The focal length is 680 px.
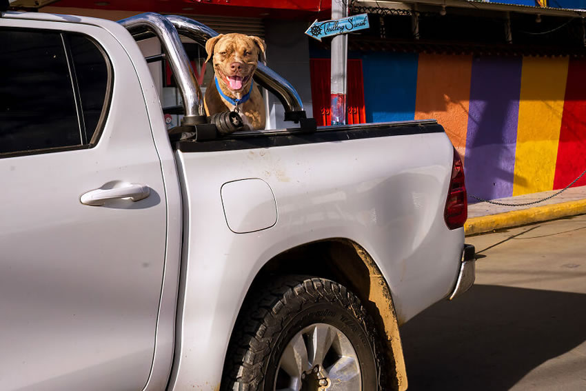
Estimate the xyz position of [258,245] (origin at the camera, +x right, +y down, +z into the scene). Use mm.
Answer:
(-130, 192, 2596)

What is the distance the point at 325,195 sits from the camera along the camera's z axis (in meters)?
2.83

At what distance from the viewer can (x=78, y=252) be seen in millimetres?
2189

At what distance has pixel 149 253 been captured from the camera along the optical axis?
2361 millimetres

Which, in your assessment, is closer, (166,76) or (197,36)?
(197,36)

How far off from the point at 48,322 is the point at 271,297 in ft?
2.96

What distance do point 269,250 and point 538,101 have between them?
1215 centimetres

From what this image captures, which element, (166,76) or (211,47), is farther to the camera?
(166,76)

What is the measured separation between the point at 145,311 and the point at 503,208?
9.66 m

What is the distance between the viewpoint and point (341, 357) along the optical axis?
2926 millimetres

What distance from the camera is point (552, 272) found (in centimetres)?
686

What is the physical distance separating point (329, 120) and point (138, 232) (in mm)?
8244

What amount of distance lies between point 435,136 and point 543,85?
1116cm

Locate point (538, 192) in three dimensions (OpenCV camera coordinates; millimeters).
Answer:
(4933, -56, 13703)

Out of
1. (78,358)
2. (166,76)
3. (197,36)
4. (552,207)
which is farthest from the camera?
(552,207)

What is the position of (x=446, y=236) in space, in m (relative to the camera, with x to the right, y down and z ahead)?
(0.77, 0.20, 3.40)

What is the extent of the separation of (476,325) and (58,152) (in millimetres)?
3859

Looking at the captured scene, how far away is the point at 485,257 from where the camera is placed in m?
7.80

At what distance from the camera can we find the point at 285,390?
108 inches

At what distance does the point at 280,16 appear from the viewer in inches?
375

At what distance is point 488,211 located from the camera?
35.8ft

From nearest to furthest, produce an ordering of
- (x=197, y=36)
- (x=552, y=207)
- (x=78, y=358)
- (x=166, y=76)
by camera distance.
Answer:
(x=78, y=358)
(x=197, y=36)
(x=166, y=76)
(x=552, y=207)

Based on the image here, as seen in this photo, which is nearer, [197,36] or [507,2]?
[197,36]
